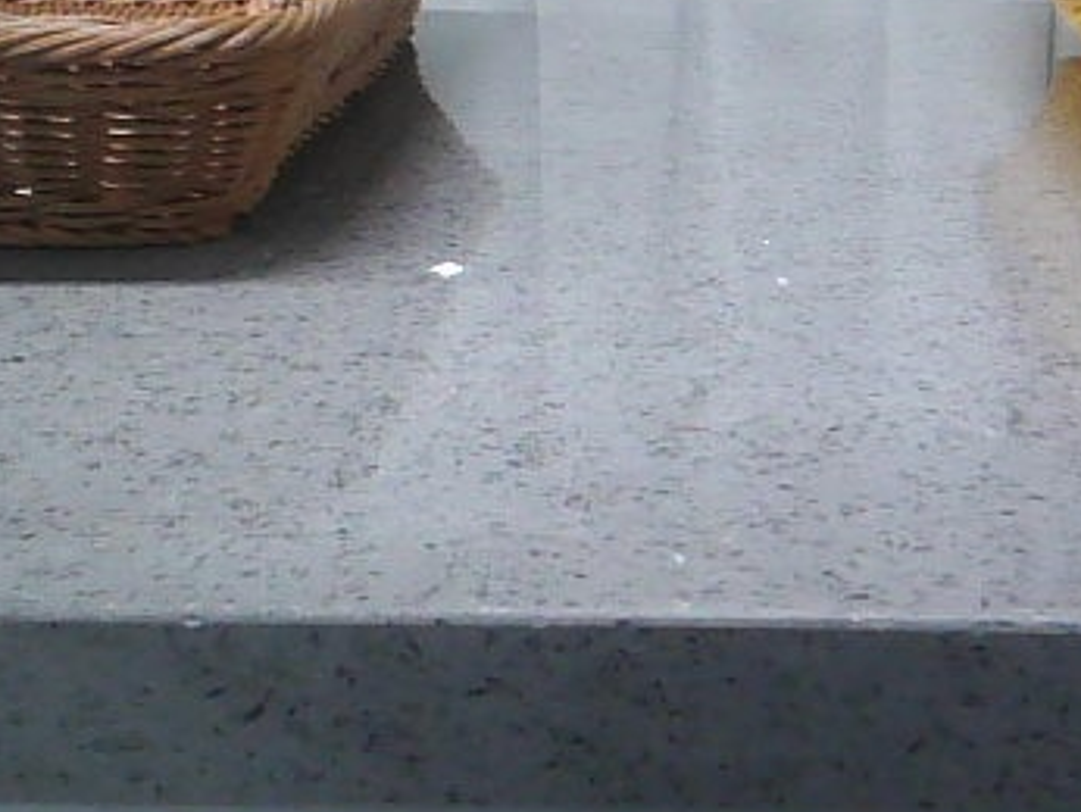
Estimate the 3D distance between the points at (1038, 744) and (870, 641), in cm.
3.5
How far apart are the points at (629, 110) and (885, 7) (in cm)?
15.3
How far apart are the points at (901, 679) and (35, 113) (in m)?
0.254
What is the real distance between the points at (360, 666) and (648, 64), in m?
0.643
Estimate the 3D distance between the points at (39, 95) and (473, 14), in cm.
50.3
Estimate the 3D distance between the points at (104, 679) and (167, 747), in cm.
1.6
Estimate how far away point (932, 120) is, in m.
0.864
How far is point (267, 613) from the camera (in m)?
0.252
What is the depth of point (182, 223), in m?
0.405
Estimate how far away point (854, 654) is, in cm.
25.2
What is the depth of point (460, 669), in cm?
25.5
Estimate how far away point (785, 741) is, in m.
0.259
